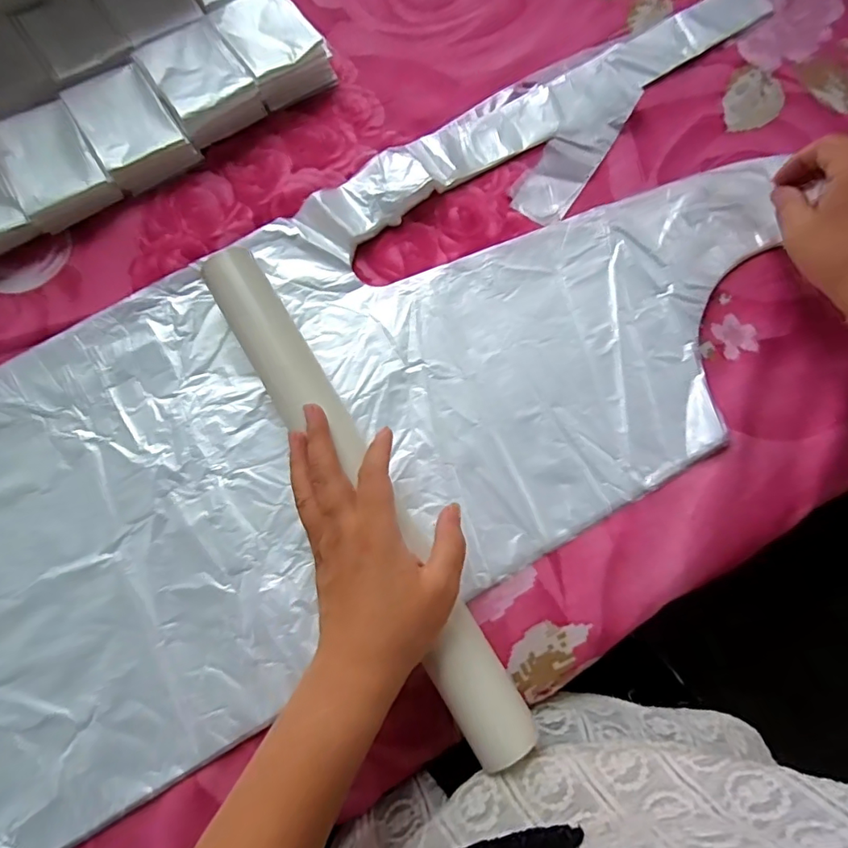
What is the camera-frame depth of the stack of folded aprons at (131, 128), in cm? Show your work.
Edge pixels: (97, 75), (164, 181)
Real size across the view ≈ 9.6 cm
Size in the image = √((164 - 97)² + (181 - 75)²) = 125 px
Focal length ≈ 520 px
Depth = focal length · real size / size in the image = 520 · 9.6 / 125 = 39.9 cm
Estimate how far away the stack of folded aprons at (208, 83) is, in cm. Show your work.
Edge pixels: (167, 33), (235, 133)
Real size across the view ≈ 9.5 cm
Size in the image = √((235 - 167)² + (133 - 33)²) = 121 px
Depth = focal length · real size / size in the image = 520 · 9.5 / 121 = 40.8 cm
